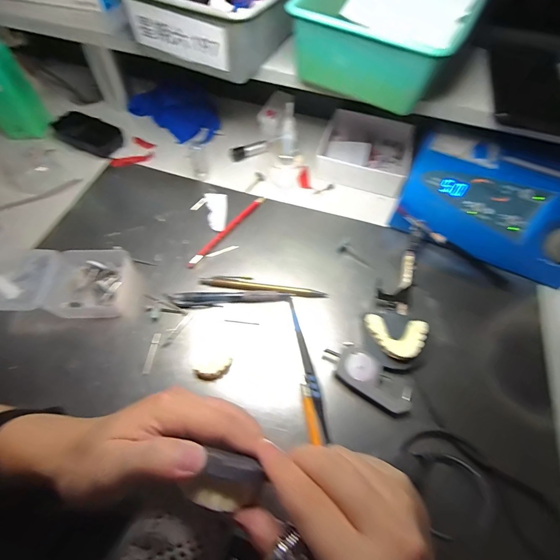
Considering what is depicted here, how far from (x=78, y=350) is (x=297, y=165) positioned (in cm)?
37.4

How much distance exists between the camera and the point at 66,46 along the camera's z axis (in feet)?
1.926

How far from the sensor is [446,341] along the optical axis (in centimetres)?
33.5

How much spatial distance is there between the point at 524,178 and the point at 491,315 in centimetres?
22.5

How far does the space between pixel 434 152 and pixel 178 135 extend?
1.270ft

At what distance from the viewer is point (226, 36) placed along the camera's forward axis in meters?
0.296

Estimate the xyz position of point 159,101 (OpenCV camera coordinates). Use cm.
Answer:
(-20.2, -30.0, 51.2)

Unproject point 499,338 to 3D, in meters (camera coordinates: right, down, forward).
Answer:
(0.338, 0.089, 0.471)

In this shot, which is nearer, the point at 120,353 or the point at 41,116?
the point at 120,353

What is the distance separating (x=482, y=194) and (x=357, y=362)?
25.4 centimetres

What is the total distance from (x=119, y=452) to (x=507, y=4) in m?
1.534

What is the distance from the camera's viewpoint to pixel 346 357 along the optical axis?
0.307m

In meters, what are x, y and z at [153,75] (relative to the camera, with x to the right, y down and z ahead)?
(-0.216, -0.348, 0.520)

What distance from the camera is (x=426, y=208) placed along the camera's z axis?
0.379 metres

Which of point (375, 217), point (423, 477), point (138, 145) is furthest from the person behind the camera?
point (138, 145)

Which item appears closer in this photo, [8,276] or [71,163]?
[8,276]

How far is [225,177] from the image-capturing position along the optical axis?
458mm

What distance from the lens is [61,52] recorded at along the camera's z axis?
1.926 ft

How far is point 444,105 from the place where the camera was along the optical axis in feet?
1.077

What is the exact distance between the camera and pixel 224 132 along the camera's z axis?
1.650 ft

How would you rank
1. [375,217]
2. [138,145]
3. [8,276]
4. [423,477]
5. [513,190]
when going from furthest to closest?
[138,145], [375,217], [513,190], [8,276], [423,477]

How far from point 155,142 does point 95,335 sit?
32.7 centimetres
